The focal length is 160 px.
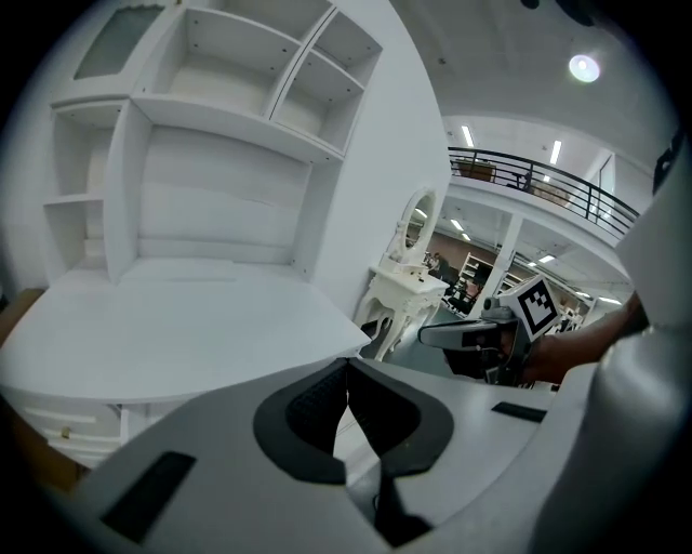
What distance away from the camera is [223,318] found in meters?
0.343

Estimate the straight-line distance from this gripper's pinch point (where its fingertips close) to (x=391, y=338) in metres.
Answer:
1.227

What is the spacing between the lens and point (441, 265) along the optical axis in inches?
180.63

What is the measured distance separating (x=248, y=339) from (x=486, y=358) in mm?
436

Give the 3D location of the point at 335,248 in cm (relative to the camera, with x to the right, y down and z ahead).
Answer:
(-5.6, -18.9, 102.2)

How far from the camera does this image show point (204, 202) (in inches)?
19.29

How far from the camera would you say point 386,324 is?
5.858ft

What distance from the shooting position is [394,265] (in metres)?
1.338

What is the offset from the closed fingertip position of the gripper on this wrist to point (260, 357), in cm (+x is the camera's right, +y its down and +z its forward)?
(-17.8, 10.7, 18.0)

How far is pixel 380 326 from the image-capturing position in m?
1.589

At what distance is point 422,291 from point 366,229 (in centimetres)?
61.0

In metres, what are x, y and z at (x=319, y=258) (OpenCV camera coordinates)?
(-0.104, -0.083, 0.670)

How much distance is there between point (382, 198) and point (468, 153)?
4131 millimetres

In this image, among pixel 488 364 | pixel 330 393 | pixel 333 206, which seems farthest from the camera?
pixel 333 206

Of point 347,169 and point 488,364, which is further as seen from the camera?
point 347,169

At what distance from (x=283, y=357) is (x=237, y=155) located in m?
0.735

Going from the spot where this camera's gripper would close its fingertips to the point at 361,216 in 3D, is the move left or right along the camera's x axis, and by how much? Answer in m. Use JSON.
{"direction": "right", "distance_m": 0.105}

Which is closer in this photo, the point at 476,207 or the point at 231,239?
the point at 231,239

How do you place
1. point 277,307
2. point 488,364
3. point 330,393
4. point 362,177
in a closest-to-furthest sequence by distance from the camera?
point 330,393 → point 488,364 → point 277,307 → point 362,177

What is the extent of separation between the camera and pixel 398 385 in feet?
0.217

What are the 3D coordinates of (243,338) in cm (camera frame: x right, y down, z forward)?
(-22.4, 13.4, 31.9)

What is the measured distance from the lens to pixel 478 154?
2.696 m

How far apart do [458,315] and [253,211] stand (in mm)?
4177

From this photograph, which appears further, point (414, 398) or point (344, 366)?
point (344, 366)

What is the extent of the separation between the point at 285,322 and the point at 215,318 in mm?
179

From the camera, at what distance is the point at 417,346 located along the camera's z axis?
69.33 inches

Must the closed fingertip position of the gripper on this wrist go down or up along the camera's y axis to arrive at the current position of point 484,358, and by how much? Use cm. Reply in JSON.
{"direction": "down", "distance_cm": 5.8}
